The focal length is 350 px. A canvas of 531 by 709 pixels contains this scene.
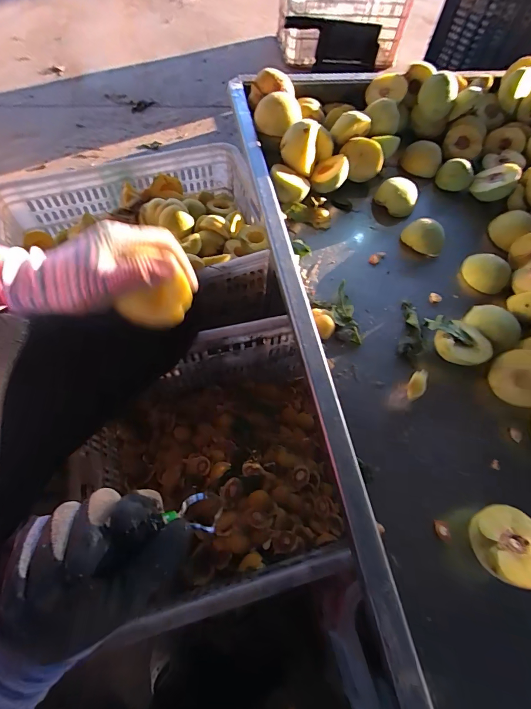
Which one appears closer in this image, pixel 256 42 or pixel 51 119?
pixel 51 119

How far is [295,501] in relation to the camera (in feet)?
1.891

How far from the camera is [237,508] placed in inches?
21.29

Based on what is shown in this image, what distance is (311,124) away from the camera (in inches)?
18.74

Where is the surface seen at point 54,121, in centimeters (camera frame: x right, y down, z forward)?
(-76.0, -83.8, 125.8)

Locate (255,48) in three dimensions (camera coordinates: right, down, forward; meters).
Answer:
(-0.042, -1.330, 1.522)

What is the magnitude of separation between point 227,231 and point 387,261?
35.3cm

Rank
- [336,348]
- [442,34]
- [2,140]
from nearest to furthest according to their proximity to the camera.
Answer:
1. [336,348]
2. [442,34]
3. [2,140]

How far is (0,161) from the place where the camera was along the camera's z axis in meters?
1.100

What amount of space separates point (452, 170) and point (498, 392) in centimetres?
36.7

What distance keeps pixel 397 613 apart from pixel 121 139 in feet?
4.786

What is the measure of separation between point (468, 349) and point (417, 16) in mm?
2422

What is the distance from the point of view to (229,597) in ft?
1.290

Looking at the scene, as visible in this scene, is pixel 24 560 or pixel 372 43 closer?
pixel 24 560

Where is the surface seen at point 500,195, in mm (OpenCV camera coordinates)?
(354, -239, 527)

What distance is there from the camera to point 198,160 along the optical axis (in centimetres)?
80.2

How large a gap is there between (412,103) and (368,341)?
483mm

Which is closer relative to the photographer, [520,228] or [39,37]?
[520,228]

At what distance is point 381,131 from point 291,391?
1.544 ft

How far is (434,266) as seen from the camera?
19.21 inches

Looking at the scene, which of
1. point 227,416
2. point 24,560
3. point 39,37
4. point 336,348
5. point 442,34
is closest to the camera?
point 24,560

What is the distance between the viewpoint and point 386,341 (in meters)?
0.421

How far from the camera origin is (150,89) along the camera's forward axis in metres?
1.399
